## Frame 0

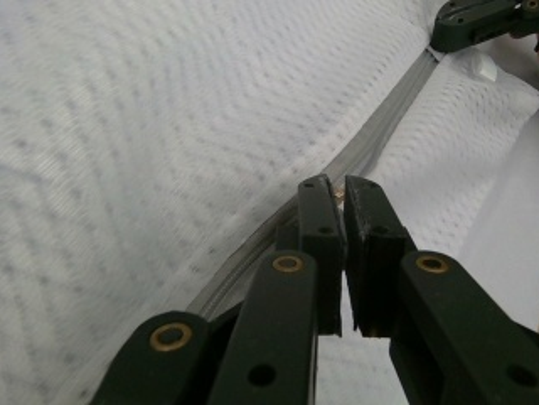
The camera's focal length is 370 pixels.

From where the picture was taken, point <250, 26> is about 15 cm away.
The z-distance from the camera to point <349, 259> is 9 cm.
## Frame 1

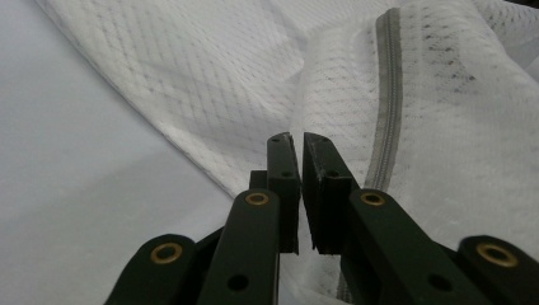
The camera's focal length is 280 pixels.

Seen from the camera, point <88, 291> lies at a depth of 11 cm.
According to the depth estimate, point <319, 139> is 10 cm from the camera.
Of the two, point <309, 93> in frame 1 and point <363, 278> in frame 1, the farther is point <309, 93> in frame 1.
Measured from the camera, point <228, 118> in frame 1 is 15 cm away.
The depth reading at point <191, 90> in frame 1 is 15 cm.
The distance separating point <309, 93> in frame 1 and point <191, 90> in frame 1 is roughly 7 cm.
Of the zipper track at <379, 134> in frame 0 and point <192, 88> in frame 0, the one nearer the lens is point <192, 88> in frame 0.
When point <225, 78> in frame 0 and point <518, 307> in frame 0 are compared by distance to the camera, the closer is point <225, 78> in frame 0.
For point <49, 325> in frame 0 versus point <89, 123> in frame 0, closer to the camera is point <49, 325> in frame 0.
